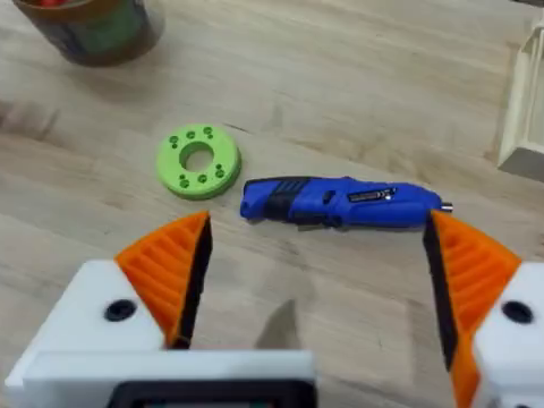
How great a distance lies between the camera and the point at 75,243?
17.95 inches

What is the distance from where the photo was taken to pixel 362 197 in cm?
40.4

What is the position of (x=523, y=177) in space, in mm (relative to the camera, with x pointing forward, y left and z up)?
(447, -285, 30)

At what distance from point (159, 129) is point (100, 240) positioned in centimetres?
14.3

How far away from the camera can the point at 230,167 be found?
0.454 m

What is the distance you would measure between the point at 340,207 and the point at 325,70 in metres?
0.209

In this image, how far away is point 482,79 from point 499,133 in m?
0.079

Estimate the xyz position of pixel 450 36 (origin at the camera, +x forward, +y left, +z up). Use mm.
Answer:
(530, -238, 223)

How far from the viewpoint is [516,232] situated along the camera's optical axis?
423 millimetres

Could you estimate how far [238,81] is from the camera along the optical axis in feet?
1.716

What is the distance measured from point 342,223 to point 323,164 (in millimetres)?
85

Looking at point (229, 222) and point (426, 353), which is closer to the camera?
point (426, 353)

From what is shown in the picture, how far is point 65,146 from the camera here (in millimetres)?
502

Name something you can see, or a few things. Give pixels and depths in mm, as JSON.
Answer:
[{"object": "blue screwdriver", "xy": [337, 204], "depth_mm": 405}, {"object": "lime-green disc", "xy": [198, 162], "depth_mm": 479}]

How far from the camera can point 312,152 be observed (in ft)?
1.567

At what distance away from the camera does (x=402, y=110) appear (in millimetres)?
491

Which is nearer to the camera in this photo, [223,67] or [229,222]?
[229,222]

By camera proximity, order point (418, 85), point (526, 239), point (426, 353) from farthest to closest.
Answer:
point (418, 85) → point (526, 239) → point (426, 353)
